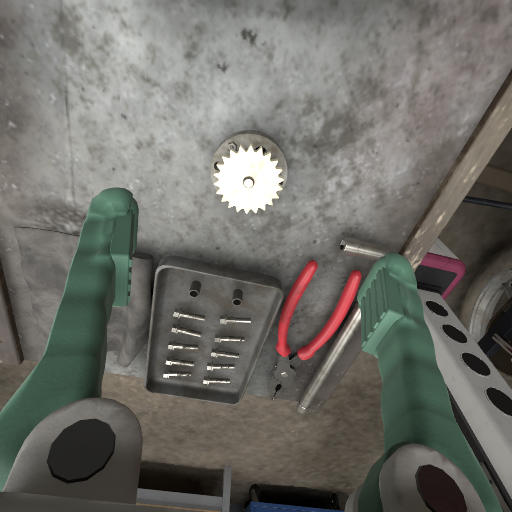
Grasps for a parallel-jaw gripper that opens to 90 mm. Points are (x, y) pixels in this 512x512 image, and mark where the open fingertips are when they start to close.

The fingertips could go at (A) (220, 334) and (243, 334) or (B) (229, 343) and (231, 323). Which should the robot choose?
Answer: B

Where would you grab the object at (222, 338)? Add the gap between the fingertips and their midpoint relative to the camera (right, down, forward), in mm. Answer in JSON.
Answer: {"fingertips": [[228, 343], [234, 325]], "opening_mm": 29, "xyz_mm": [-26, 84, 329]}

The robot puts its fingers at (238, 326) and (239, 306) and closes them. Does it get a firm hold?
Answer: Yes

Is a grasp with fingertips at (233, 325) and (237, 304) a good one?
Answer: Yes

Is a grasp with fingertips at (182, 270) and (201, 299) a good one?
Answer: Yes

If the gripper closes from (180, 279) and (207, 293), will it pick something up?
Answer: Yes

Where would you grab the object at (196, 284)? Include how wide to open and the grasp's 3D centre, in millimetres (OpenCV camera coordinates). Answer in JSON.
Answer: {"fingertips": [[183, 273], [203, 296]], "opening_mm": 32, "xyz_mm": [-59, 28, 290]}

